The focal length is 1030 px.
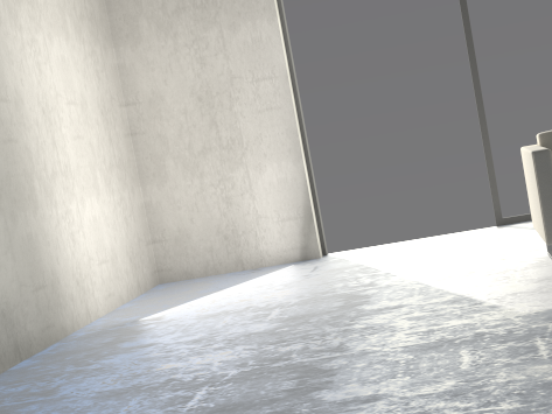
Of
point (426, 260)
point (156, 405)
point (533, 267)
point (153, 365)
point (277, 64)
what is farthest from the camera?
point (277, 64)

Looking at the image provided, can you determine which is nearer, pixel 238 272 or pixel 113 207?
pixel 113 207

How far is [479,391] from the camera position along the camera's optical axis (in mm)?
3015

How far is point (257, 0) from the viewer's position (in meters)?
7.23

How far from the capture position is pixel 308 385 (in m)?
3.50

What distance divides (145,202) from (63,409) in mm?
3735

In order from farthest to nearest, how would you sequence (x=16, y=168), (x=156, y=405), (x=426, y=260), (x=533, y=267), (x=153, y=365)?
(x=426, y=260) > (x=16, y=168) > (x=533, y=267) > (x=153, y=365) > (x=156, y=405)

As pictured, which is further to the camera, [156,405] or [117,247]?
[117,247]

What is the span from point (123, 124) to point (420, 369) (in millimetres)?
4365

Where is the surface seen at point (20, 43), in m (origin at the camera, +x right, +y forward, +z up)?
(-1.41, 5.81, 0.90)

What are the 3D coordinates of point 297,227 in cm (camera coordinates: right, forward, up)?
(15, 732, -15)

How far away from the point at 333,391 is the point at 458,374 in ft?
1.34

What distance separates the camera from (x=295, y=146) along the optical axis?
727 cm

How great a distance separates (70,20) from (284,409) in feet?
13.5

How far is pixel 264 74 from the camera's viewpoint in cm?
727

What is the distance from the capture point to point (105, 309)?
6385 millimetres

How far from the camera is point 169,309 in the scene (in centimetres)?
606

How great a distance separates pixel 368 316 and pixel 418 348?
2.81 ft

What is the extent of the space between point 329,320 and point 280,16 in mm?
3225

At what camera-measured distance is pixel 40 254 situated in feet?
18.3

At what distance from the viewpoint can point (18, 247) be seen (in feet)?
17.5

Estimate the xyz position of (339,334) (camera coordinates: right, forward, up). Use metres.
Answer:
(0.26, 4.32, -0.53)

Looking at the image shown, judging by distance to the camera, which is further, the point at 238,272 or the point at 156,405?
the point at 238,272
